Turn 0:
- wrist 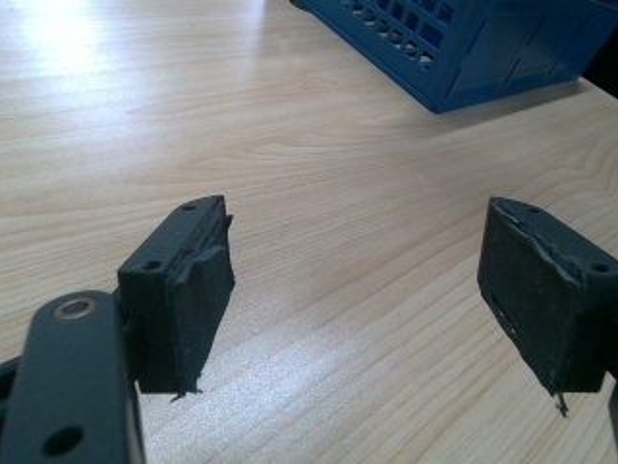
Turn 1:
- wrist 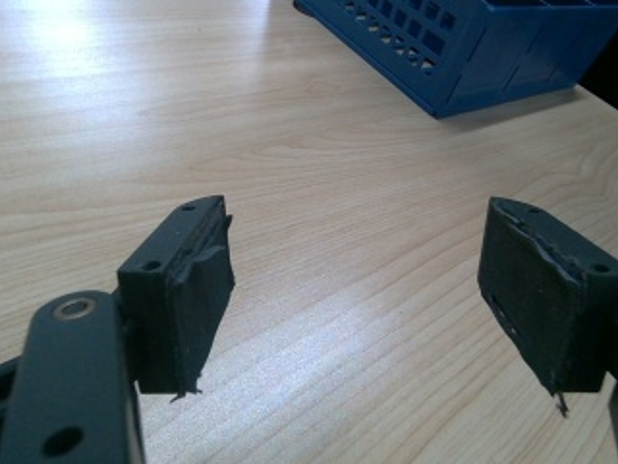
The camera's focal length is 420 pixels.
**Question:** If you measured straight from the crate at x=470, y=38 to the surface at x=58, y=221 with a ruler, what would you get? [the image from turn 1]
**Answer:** 11.0 in

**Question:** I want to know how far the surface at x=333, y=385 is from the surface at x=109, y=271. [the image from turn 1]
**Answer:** 4.2 in

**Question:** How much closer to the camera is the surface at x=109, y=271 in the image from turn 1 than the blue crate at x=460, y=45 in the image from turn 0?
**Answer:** 4.3 in

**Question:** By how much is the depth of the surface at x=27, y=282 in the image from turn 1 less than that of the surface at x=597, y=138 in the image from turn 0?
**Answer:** 7.6 in

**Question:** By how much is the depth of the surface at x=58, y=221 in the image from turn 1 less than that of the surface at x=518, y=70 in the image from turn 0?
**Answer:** 6.3 in

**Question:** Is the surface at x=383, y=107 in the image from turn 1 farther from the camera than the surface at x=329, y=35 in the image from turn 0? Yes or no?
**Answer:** no

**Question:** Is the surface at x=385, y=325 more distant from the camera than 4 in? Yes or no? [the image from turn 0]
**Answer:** yes

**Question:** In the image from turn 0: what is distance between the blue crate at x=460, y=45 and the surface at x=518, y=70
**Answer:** 3.9 in

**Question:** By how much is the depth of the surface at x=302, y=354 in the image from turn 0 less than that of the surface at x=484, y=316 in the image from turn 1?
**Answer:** 1.5 in

